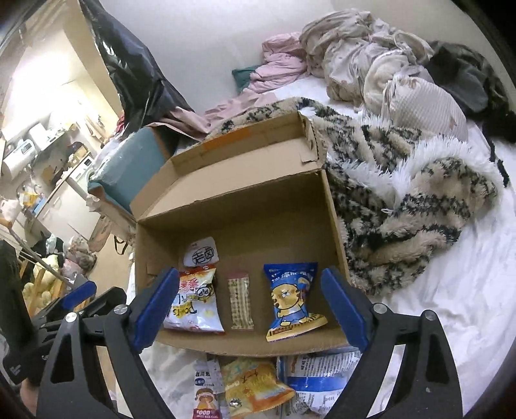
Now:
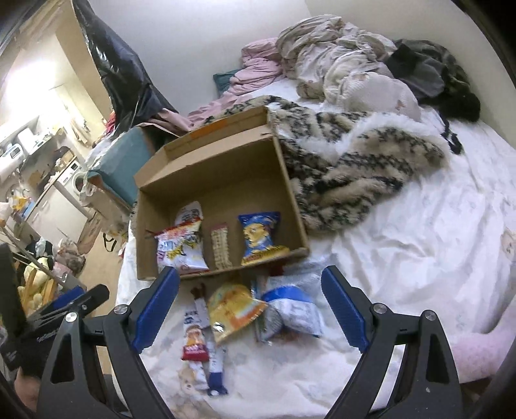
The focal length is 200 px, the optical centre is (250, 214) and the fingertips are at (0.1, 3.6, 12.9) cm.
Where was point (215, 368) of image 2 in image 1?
out of view
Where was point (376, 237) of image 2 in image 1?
[425, 302]
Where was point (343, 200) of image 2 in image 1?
[400, 260]
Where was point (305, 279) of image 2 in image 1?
[342, 366]
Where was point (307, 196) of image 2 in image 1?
[356, 249]
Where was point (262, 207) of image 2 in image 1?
[295, 255]
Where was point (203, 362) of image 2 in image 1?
out of view
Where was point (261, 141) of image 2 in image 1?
[304, 174]
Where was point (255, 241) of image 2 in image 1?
[285, 308]
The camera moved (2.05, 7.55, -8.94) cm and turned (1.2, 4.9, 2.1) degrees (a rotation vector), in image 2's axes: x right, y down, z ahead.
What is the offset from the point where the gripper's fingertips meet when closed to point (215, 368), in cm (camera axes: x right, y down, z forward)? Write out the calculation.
Same point in image 1: out of view, so can't triangulate
Depth by eye ≈ 21.6 cm
Right of the camera ≈ -4.9 cm
Down from the camera ≈ 21.9 cm
From the fingertips = (right, down, depth) − fingertips = (-4.9, 21.9, 21.6) − (0.1, 3.6, 12.9) = (-5.0, 18.3, 8.7) cm
Between the fingers? no
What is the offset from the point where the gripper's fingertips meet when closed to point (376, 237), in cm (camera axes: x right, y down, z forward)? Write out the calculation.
Same point in image 1: (425, 302)
Lens distortion: too large to triangulate
Depth by eye ≈ 26.9 cm
Right of the camera ≈ 20.1 cm
Down from the camera ≈ 3.6 cm
From the fingertips = (right, down, depth) − fingertips = (20.1, 3.6, 26.9) − (0.1, 3.6, 12.9) = (20.0, 0.0, 14.0) cm
Between the fingers? no
